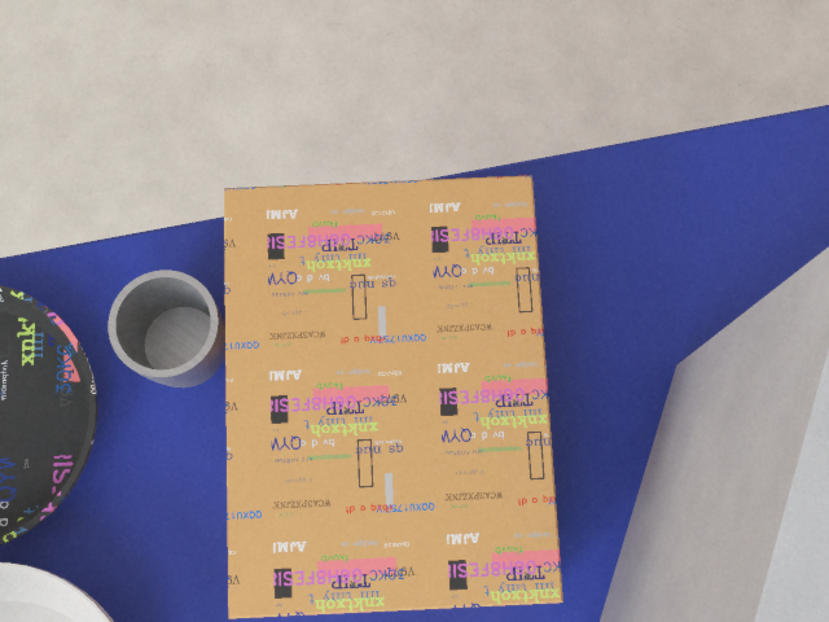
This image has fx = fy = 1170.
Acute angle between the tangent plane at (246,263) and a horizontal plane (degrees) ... 0°
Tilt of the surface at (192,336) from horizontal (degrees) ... 0°
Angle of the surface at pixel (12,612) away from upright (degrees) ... 90°
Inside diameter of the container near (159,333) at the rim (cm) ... 3.9 cm
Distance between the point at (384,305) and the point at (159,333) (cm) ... 12.0 cm
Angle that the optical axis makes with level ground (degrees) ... 77°
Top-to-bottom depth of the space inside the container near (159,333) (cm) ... 4.3 cm
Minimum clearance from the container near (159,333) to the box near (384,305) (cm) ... 0.6 cm
